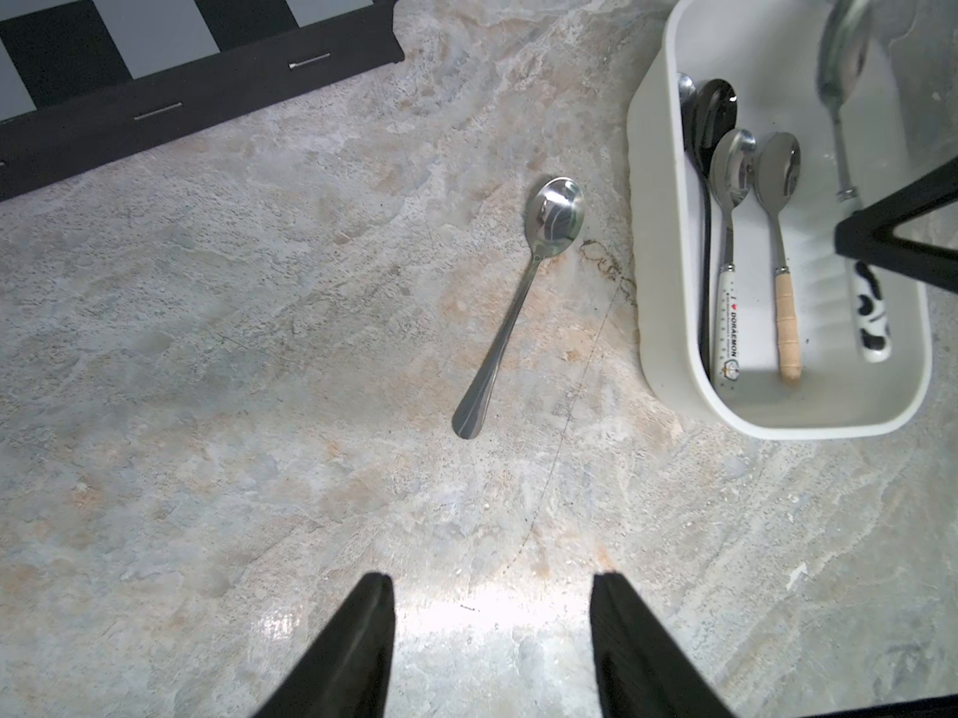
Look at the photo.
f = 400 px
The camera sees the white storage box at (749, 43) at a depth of 26.5 cm.
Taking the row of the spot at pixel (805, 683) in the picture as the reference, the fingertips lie above it.
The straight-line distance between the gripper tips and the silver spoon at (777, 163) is 34.0 cm.
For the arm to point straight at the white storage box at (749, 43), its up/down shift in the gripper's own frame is 14.6 cm up.
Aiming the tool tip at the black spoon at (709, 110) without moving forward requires 15.1 cm to the right and 10.9 cm up.
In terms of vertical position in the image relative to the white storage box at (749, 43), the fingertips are further down.
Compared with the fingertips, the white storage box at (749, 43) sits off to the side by 16.9 cm to the right.
